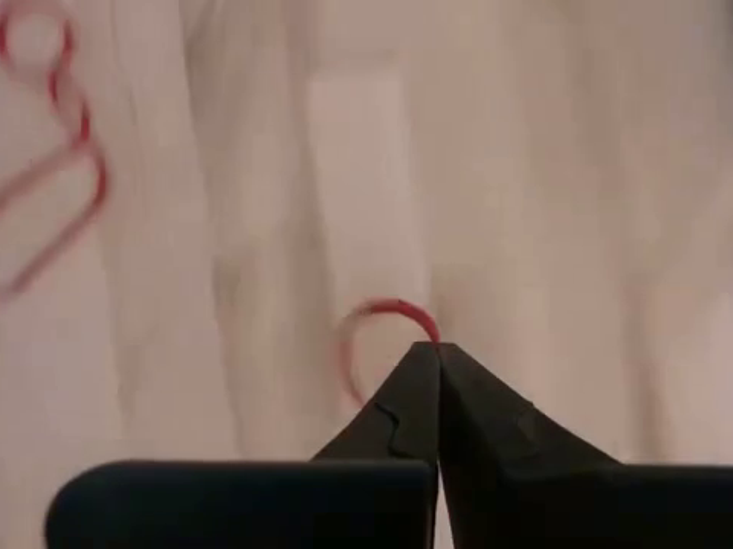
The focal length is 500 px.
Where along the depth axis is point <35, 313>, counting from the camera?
roughly 0.217 metres
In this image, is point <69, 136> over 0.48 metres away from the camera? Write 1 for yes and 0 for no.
0
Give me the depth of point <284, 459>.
roughly 0.212 metres
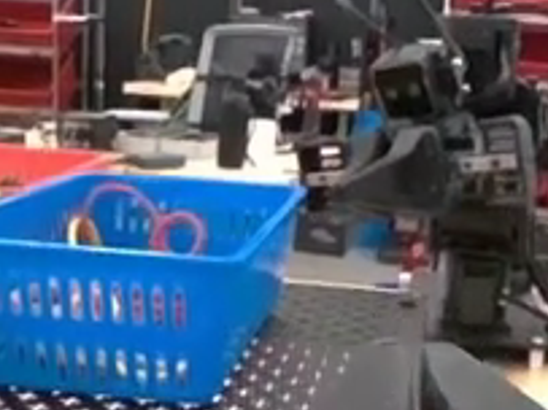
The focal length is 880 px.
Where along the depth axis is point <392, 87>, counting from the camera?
roughly 0.615 metres
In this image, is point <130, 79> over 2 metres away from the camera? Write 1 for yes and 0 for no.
1
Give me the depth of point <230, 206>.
roughly 0.426 metres
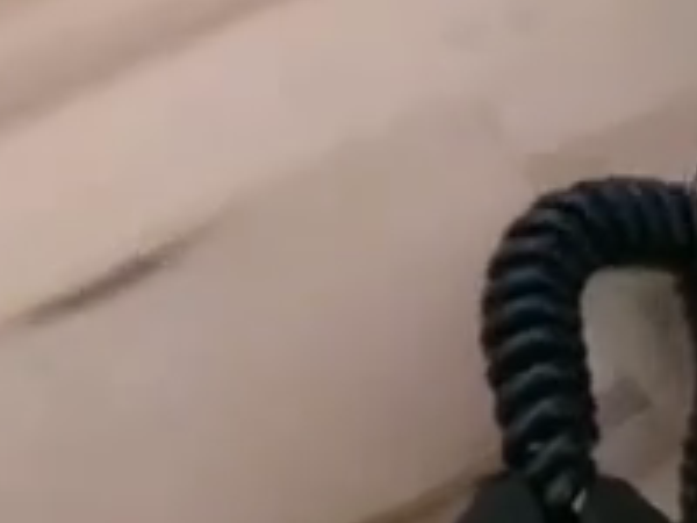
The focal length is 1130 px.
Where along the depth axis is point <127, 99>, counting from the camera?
roughly 0.137 metres
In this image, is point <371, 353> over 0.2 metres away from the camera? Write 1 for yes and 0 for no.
0
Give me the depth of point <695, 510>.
roughly 0.116 metres
